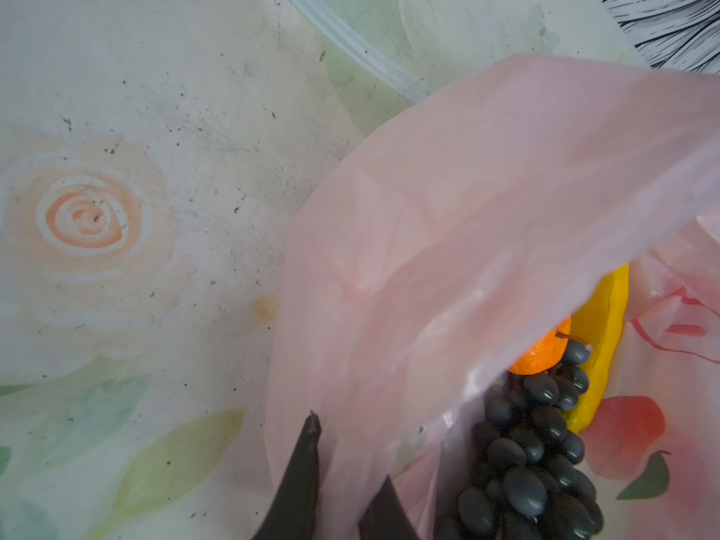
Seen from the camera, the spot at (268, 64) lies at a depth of 16.3 cm.
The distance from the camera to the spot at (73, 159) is 11.7 cm.
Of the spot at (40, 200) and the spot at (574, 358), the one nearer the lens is the spot at (40, 200).
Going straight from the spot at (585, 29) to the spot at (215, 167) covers 42.6 cm.
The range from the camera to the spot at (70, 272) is 11.4 cm.
